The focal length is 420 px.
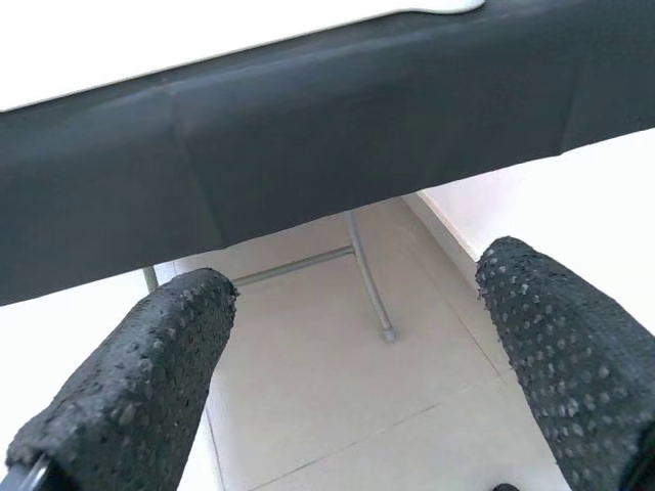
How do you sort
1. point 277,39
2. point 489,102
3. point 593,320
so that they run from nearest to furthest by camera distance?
point 593,320
point 277,39
point 489,102

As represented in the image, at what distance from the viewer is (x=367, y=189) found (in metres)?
0.352

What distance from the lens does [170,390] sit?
0.066 meters

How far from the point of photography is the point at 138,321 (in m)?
0.069

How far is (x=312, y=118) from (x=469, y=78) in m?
0.117

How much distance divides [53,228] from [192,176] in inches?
4.48

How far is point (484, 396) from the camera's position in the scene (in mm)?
855

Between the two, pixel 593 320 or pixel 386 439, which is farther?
pixel 386 439

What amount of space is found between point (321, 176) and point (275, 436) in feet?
2.260

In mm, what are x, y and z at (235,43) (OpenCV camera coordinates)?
(-57, -111, 230)

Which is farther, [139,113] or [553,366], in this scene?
[139,113]

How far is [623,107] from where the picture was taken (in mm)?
352

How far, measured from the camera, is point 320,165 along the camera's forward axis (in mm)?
317

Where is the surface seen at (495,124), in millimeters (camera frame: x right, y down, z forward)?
(129, -93, 332)

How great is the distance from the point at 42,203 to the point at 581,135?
0.437 m

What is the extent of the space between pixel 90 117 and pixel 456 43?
0.240 metres

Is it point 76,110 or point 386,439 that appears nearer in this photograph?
point 76,110

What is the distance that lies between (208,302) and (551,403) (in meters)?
0.068

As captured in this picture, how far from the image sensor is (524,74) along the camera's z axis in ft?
1.000

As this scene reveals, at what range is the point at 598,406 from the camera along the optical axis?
0.063 m

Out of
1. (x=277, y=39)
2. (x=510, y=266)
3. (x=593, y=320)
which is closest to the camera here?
(x=593, y=320)

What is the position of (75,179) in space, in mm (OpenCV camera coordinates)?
(-175, -40, 271)

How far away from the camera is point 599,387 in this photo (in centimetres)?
6.3
